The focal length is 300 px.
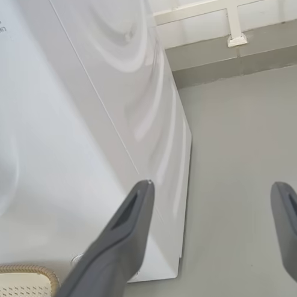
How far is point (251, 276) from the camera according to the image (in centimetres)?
47.7

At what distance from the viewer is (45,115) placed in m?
0.324

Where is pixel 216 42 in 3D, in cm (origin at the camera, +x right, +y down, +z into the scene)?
(26.2, -41.0, 112.0)

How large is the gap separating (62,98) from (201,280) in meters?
0.379

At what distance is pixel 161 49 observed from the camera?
0.661 meters

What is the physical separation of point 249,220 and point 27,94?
0.441 m

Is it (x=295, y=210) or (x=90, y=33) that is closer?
(x=295, y=210)

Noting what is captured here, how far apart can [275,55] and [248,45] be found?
118 millimetres

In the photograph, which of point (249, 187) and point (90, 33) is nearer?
point (90, 33)

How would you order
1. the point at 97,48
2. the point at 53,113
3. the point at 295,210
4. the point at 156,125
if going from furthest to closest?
the point at 156,125 > the point at 97,48 > the point at 53,113 > the point at 295,210

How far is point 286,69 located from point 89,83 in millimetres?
824

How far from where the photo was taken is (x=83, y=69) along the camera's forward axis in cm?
33.6

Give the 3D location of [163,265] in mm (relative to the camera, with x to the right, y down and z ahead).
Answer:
(25, 184, 483)

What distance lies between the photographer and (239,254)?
517 millimetres

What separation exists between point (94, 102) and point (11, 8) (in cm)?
11.9

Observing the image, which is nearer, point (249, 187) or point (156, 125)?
point (156, 125)

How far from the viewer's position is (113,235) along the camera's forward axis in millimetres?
86

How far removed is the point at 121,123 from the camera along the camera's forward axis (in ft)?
1.319

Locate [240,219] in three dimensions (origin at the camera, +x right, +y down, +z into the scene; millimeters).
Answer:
(180, 140, 570)

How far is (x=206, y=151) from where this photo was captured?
76.9 cm

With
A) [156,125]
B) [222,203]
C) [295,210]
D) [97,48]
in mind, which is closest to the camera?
[295,210]

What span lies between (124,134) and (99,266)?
0.330 meters

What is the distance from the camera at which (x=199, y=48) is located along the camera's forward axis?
1129 mm
